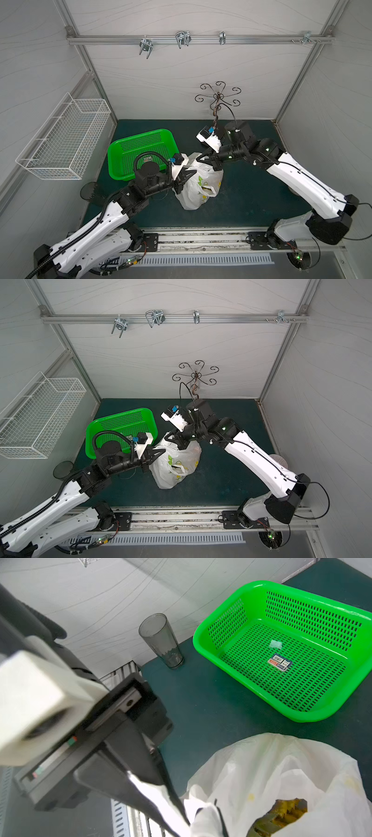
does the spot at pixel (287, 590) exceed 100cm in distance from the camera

No.

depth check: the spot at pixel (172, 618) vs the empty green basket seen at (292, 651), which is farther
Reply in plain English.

Checking the spot at pixel (172, 618) against the empty green basket seen at (292, 651), the farther from the camera turns out to be the spot at pixel (172, 618).

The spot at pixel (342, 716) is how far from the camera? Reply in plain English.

Measured from the camera, the spot at pixel (342, 716) is 38.3cm away.

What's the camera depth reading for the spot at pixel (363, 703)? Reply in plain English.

The image puts the spot at pixel (363, 703) at a depth of 37.9cm.

